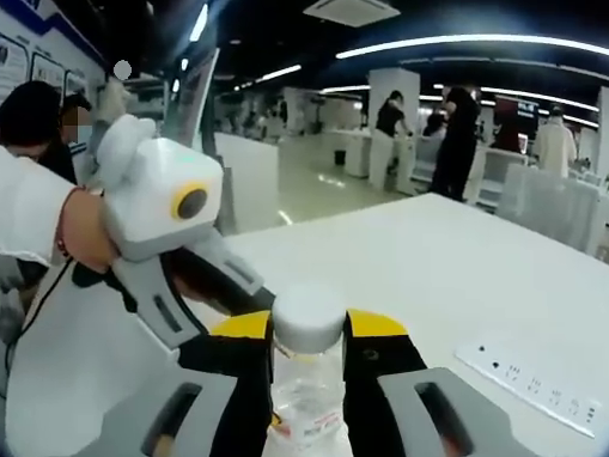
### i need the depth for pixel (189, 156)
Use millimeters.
Depth: 129 millimeters.

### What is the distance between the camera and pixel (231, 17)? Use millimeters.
2751 millimeters from the camera.

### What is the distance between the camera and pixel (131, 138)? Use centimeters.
That's 10.9 centimeters.

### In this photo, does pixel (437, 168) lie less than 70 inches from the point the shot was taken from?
no

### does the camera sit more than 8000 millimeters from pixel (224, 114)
no

